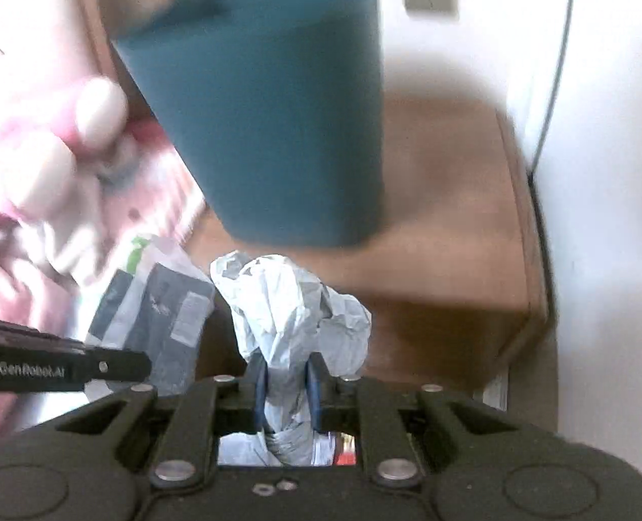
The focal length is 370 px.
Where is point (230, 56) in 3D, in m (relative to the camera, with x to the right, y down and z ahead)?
(-0.061, -0.144, 0.232)

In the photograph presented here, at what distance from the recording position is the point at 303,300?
5.12 inches

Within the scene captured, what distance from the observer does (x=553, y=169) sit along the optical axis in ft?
1.648

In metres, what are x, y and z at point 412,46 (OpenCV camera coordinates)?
(0.162, -0.364, 0.555)

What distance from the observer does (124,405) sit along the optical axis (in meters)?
0.075

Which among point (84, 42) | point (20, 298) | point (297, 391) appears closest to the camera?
point (297, 391)

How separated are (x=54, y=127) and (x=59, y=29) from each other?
0.639 feet

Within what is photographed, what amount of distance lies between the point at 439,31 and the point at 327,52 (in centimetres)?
41.8

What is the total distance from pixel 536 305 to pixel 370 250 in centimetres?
21.5

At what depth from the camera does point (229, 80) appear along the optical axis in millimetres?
250

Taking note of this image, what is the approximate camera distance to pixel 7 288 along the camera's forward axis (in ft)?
1.134

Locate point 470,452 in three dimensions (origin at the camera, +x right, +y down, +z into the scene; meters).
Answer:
(0.029, 0.035, 0.060)

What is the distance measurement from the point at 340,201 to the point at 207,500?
349 millimetres

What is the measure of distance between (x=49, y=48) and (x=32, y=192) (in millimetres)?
336

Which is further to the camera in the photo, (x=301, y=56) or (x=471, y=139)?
(x=471, y=139)

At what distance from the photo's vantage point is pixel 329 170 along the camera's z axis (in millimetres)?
341

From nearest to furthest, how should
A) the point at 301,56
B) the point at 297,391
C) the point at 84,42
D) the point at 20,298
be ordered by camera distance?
the point at 297,391, the point at 301,56, the point at 20,298, the point at 84,42

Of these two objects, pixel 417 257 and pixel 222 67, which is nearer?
pixel 222 67

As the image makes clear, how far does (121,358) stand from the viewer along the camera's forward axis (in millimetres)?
165

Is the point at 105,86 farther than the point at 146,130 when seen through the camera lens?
No

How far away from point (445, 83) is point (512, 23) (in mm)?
176

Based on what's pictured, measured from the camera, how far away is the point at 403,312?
460mm

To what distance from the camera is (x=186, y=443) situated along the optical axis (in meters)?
0.061
